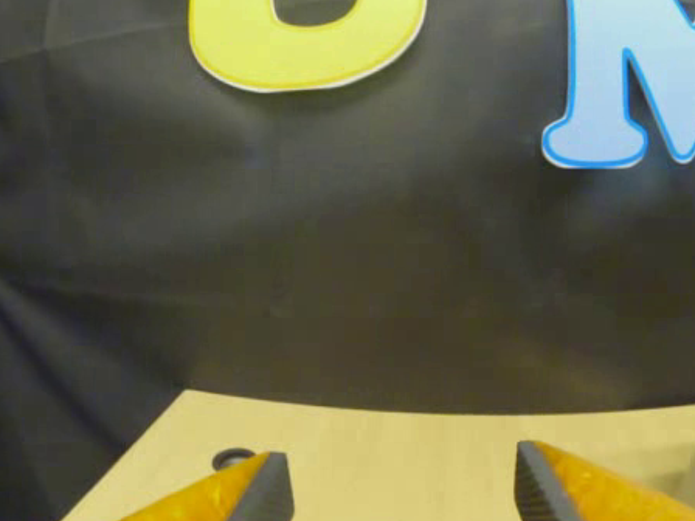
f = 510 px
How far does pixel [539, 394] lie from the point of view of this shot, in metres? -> 0.611
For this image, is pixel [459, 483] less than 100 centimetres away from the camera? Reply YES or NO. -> YES
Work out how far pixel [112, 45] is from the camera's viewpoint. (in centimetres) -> 57.7
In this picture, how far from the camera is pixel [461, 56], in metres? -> 0.517
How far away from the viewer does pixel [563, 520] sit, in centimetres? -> 8.7
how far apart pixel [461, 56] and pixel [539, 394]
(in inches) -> 19.7
